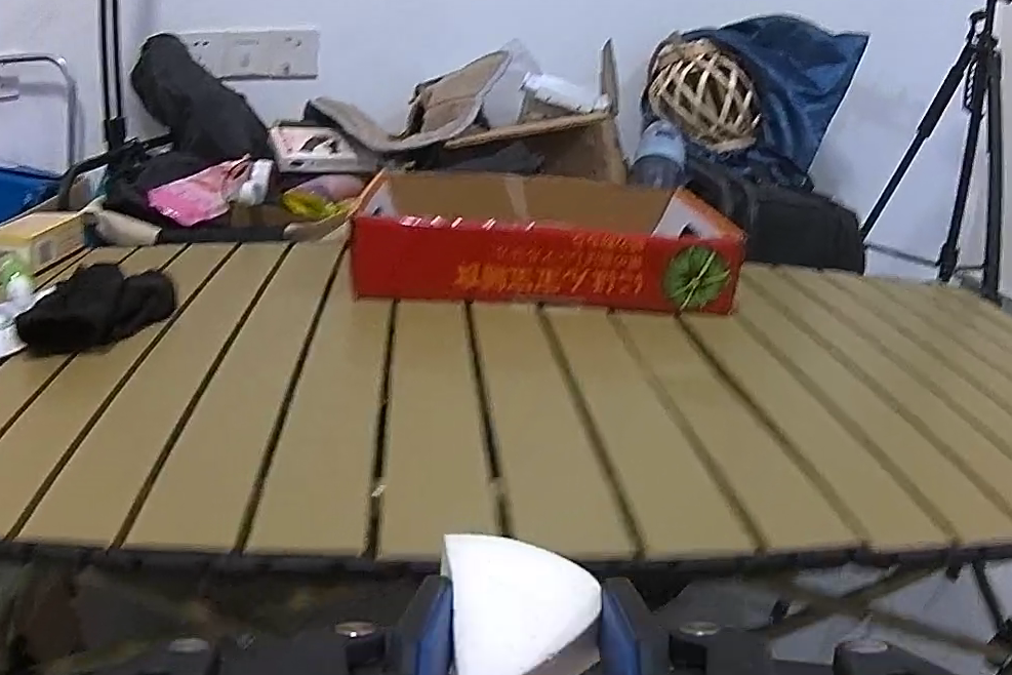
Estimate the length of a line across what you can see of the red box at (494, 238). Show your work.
Actual size ≈ 33.0 cm
Edges: (353, 231), (743, 251)
Apparent size = sqrt((743 - 353)^2 + (251 - 231)^2) = 391 px
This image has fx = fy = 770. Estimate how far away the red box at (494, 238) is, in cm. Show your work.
Depth = focal length * actual size / apparent size = 770 * 33.0 / 391 = 65.0 cm
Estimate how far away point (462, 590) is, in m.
0.14
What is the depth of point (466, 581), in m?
0.14
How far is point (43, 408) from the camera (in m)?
0.42
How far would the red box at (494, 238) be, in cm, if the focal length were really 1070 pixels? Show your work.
Depth = focal length * actual size / apparent size = 1070 * 33.0 / 391 = 90.3 cm
